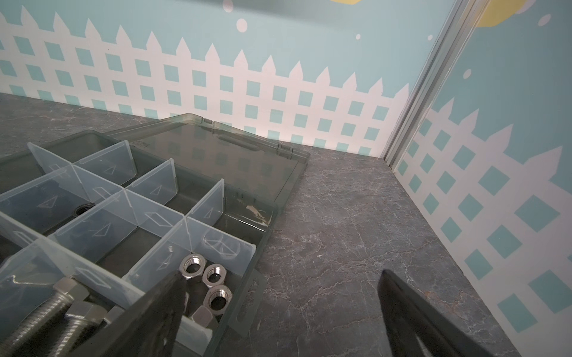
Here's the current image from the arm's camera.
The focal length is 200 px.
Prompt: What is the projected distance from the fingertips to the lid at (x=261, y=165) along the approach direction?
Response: Around 27.5 cm.

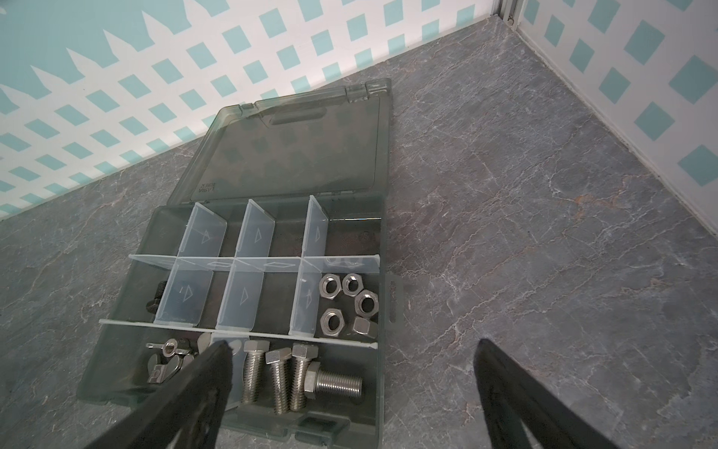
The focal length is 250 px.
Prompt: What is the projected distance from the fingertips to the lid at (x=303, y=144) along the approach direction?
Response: Around 31.6 cm.

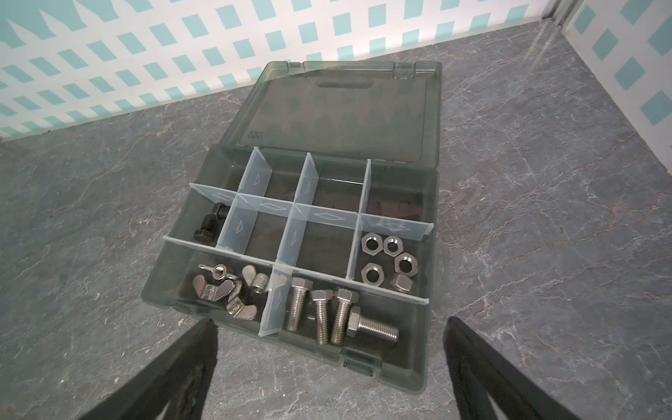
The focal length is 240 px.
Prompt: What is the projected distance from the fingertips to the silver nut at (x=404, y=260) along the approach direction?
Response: Around 14.6 cm.

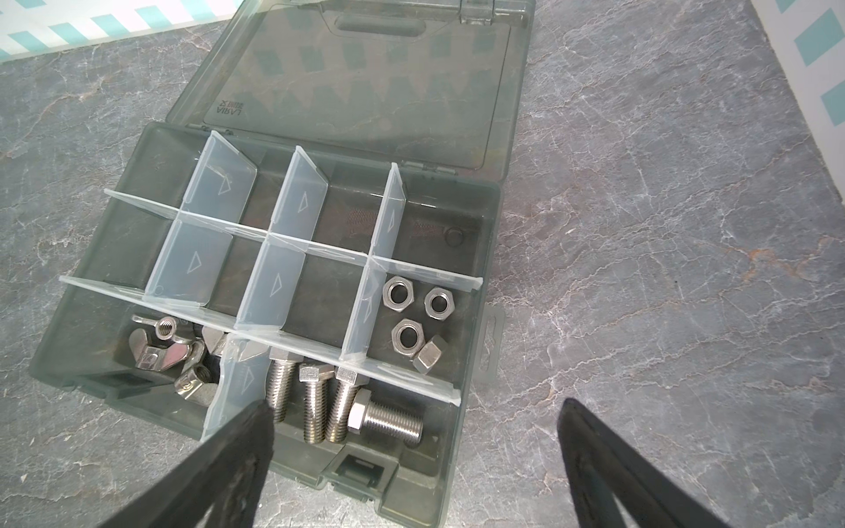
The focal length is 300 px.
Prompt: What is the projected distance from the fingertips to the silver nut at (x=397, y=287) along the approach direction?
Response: Around 13.5 cm.

